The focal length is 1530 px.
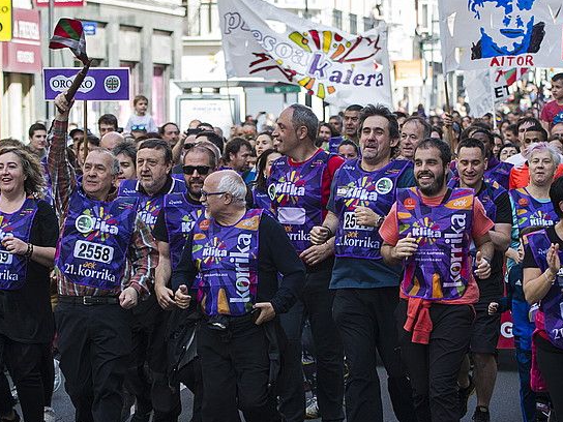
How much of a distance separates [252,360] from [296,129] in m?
1.75

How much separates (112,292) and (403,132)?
2932 mm

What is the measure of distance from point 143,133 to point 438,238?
6388 mm

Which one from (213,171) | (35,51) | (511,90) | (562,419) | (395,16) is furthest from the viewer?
(395,16)

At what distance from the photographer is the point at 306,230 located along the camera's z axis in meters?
9.51

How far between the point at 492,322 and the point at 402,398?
116cm

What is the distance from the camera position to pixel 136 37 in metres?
37.5

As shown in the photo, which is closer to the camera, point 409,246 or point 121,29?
point 409,246

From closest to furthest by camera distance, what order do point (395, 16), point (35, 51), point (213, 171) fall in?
point (213, 171)
point (35, 51)
point (395, 16)

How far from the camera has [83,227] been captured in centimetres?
878

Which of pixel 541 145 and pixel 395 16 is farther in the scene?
pixel 395 16

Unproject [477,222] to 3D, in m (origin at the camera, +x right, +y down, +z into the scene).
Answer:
(1.05, 0.06, 8.20)

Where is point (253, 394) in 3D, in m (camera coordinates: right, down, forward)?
(-0.16, 1.01, 8.36)

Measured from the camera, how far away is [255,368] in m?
8.37

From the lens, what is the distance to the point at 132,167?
1036cm

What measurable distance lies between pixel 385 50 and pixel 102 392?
11.2 meters

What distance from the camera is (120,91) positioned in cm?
1972

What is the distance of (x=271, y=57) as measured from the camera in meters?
19.1

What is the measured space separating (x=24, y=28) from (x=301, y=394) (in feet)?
77.2

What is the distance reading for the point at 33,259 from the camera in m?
9.09

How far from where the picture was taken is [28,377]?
9.15m

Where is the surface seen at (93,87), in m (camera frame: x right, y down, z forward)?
(-2.42, -1.59, 19.60)

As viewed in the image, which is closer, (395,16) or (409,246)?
(409,246)
